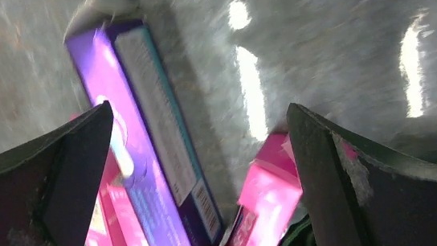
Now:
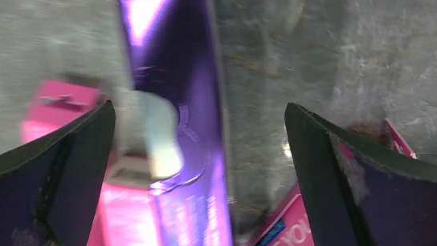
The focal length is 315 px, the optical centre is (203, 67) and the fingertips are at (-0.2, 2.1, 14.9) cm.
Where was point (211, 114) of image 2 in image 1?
[142, 128]
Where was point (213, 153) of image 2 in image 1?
[149, 157]
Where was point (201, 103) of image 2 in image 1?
[134, 121]
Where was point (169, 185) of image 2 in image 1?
[130, 181]
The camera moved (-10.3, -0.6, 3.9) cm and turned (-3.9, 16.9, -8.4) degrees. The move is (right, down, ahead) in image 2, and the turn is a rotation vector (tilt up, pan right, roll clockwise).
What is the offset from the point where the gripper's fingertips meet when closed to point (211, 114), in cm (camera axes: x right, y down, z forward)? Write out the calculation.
In image 1: (142, 128)
Lens distortion: small
Corrected for the turn = (142, 128) rotated by (3.9, -16.9, 8.4) degrees = (30, 94)
Shift in x = 30 - 211 = -181 px
Pixels from centre = 30 - 203 = -173 px
Depth = (focal length * move right - pixels from centre * move ahead) / shift = (315 * (-10.3) - (-173) * 3.9) / (-181) = (-3244.5 - (-674.7)) / (-181) = -2569.8 / (-181) = 14.2 cm
Right of the camera = (x - centre x) * depth / focal length = (211 - 203) * 14.2 / 315 = 0.4 cm
Down from the camera = (y - centre y) * depth / focal length = (114 - 67) * 14.2 / 315 = 2.1 cm
Offset = (right, down, depth) - fingertips = (0.4, 2.1, 14.2) - (-0.2, 2.1, 14.9) = (0.6, 0.0, -0.7) cm
Is that point where the fingertips would close? yes
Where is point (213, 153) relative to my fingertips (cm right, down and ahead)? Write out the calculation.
In image 1: (149, 157)
Lens distortion: small
Corrected for the turn = (149, 157) rotated by (3.9, -16.9, 8.4) degrees = (34, 126)
Shift in x = 34 - 213 = -179 px
Pixels from centre = 34 - 203 = -169 px
Depth = (focal length * move right - pixels from centre * move ahead) / shift = (315 * (-10.3) - (-169) * 3.9) / (-179) = (-3244.5 - (-659.1)) / (-179) = -2585.4 / (-179) = 14.4 cm
Right of the camera = (x - centre x) * depth / focal length = (213 - 203) * 14.4 / 315 = 0.5 cm
Down from the camera = (y - centre y) * depth / focal length = (153 - 67) * 14.4 / 315 = 3.9 cm
Offset = (right, down, depth) - fingertips = (0.5, 3.9, 14.4) - (-0.2, 2.1, 14.9) = (0.7, 1.8, -0.5) cm
Is that point where the fingertips would close? yes
